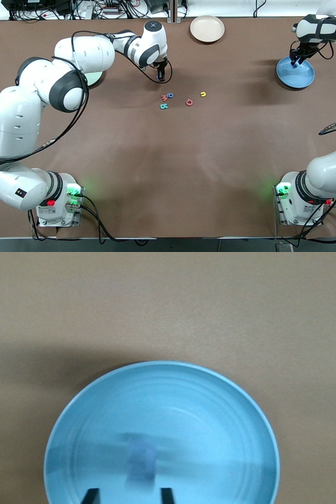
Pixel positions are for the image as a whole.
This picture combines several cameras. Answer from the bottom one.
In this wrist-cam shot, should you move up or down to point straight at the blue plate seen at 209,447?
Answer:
Up
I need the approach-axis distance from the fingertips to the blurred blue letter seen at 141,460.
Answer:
6.4 cm
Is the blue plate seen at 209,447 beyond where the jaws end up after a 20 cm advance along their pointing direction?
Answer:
No
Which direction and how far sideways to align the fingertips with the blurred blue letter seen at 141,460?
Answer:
Right by 0.6 cm
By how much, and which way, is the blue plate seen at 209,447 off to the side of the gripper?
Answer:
Right by 6.8 cm
